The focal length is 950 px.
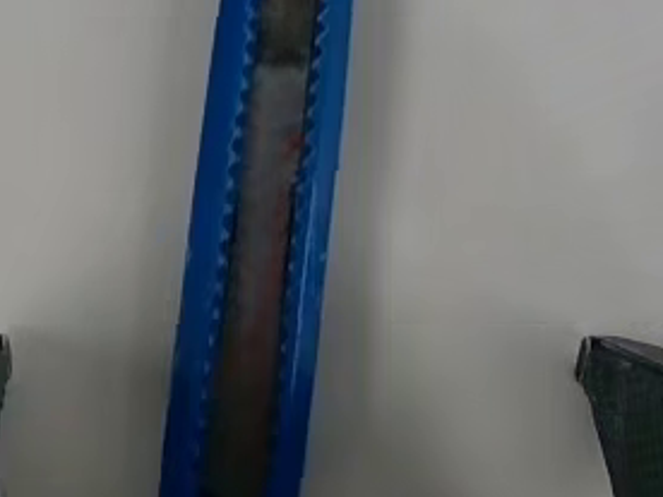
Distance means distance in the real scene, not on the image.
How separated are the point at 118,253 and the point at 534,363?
0.159ft

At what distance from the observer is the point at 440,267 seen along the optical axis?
10.7 cm

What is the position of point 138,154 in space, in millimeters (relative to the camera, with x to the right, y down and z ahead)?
(-22, -11, 108)

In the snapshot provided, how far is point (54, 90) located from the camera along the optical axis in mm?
110

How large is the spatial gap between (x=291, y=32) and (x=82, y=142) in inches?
1.07

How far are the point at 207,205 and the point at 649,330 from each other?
0.168 feet

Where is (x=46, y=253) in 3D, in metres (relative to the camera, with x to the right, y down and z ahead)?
(-0.033, 0.001, 0.107)

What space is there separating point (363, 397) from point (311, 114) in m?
0.032

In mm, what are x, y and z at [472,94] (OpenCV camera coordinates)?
(16, -17, 109)

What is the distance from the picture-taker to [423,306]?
0.108 metres

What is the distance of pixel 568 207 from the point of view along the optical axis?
108 millimetres

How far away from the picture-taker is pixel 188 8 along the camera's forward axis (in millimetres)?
111

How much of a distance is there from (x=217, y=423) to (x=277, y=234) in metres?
0.022

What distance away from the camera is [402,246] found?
0.353 feet

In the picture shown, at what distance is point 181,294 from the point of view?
0.103m

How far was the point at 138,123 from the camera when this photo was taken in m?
0.109

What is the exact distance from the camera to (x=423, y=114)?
0.109 metres

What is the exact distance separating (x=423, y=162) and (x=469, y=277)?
0.045 feet
